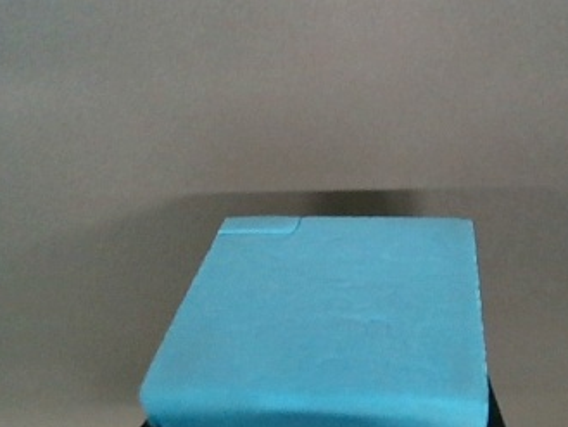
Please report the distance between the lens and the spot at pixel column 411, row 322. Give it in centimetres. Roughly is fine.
14 centimetres
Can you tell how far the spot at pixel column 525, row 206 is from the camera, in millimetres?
186 millimetres
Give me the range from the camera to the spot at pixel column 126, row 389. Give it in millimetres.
227 millimetres
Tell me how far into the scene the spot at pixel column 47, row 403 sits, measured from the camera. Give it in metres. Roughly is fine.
0.23 metres
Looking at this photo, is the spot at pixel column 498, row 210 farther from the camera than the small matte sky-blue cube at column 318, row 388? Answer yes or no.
yes
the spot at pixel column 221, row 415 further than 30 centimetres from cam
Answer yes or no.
no
